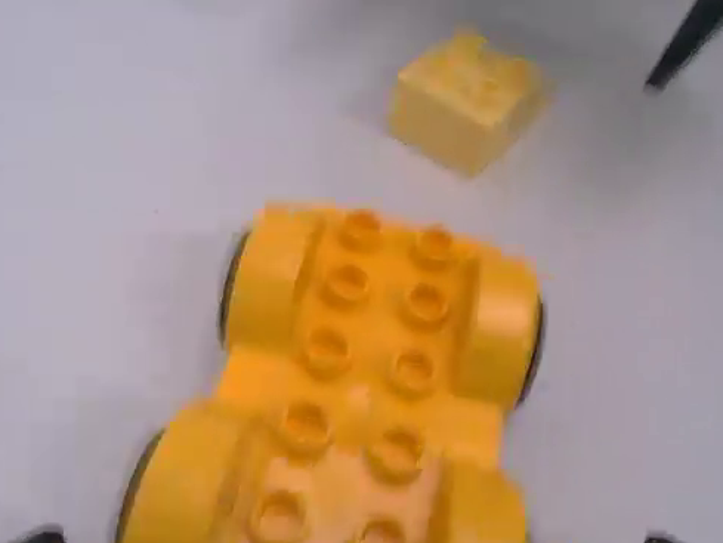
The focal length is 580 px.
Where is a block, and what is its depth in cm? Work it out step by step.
Pixel: (469, 98)
Opposite edges: (432, 157), (493, 50)
Apparent size = √((493 - 432)² + (157 - 50)²) = 123 px
Actual size ≈ 3.7 cm
Depth = focal length · actual size / apparent size = 580 · 3.7 / 123 = 17.4 cm
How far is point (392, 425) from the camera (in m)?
0.100
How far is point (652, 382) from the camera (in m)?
0.140
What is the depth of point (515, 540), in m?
0.081
